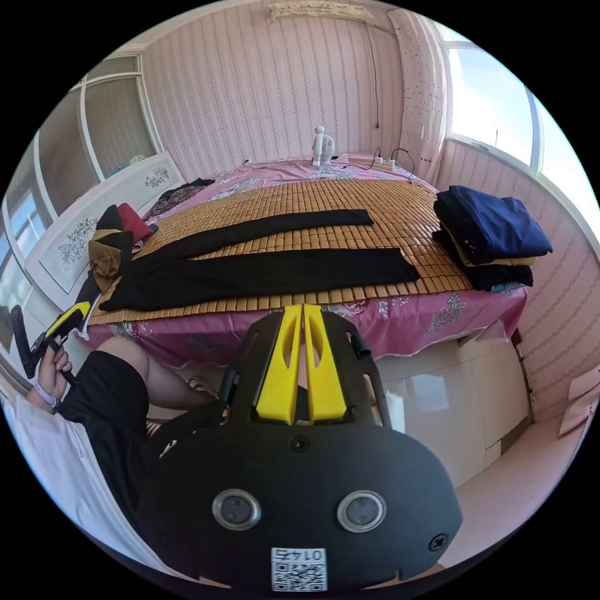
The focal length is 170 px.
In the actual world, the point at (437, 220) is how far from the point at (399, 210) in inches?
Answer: 5.7 inches
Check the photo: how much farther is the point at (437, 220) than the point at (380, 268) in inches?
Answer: 4.7 inches
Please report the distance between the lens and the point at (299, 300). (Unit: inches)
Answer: 12.6 inches
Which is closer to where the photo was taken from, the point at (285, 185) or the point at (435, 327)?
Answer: the point at (435, 327)
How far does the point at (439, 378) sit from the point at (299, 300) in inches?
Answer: 29.2 inches
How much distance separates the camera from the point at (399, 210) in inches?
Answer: 19.4 inches
